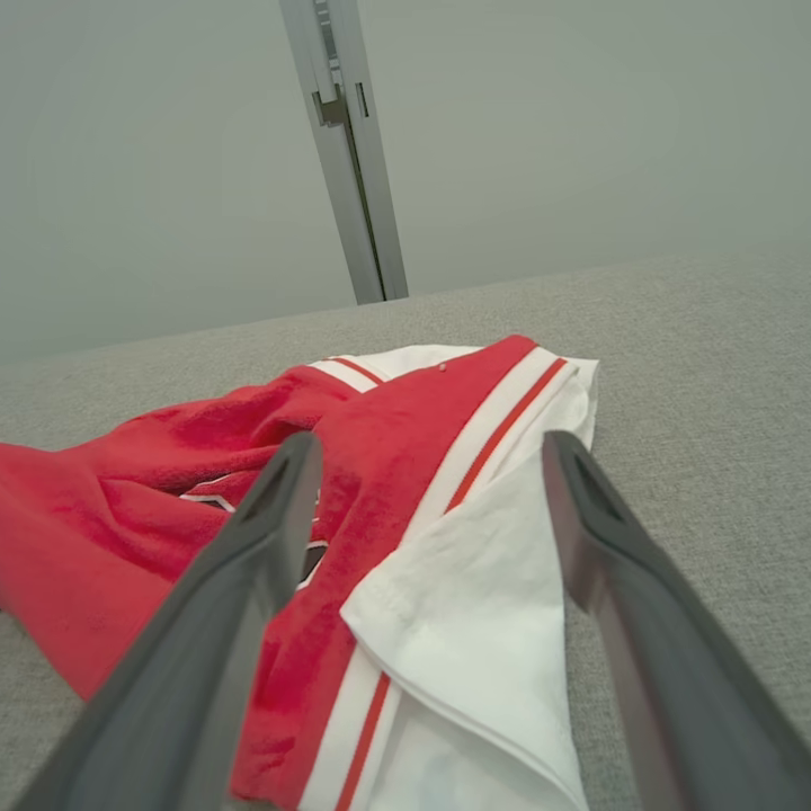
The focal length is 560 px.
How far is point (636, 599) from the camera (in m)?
0.071
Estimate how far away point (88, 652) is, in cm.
17.7
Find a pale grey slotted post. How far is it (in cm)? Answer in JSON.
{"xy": [328, 74], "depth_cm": 60.9}
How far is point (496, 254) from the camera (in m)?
0.716
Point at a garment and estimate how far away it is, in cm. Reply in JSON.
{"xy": [408, 694], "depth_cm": 16.8}
